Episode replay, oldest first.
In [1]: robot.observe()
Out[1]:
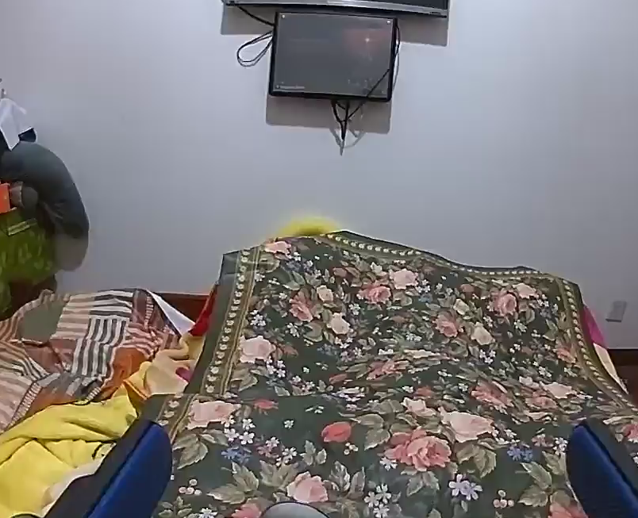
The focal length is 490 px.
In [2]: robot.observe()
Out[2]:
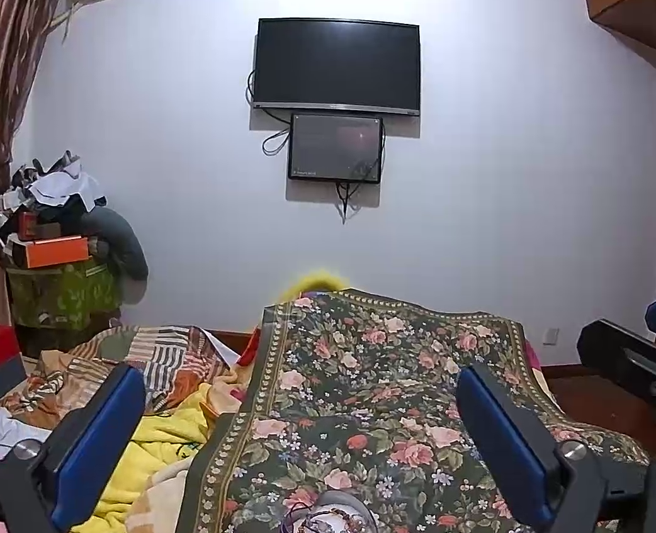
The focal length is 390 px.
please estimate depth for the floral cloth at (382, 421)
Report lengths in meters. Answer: 0.56 metres
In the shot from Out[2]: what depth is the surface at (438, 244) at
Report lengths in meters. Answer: 1.75 metres
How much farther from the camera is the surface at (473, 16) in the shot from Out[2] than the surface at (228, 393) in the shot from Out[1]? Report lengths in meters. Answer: 0.89 metres
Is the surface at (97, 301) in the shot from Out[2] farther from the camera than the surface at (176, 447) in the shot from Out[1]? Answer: yes
